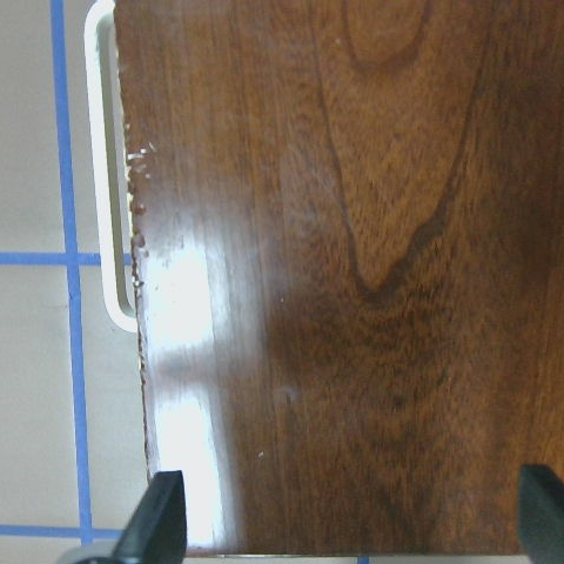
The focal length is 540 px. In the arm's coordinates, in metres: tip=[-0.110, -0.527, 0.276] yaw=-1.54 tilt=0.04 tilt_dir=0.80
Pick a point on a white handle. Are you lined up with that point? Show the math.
White handle: pixel (99, 22)
Going straight down, the gripper lands at: (340, 405)
Offset right in the picture ~ -0.114 m
Offset up in the picture ~ 0.178 m
Picture right, in the arm's axes = (cos(yaw), sin(yaw)) = (cos(-1.54), sin(-1.54)) = (0.031, -1.000)
Picture up, in the arm's axes = (-sin(yaw), cos(yaw)) = (1.000, 0.031)
Move = offset right * picture right + offset up * picture up = -0.114 * (0.031, -1.000) + 0.178 * (1.000, 0.031) = (0.174, 0.120) m
New position = tip + move = (-0.110, -0.527) + (0.174, 0.120) = (0.064, -0.407) m
Length of the move = sqrt(0.174**2 + 0.120**2) = 0.211 m
Lined up (within 0.02 m)? 0.211 >= 0.02, so no
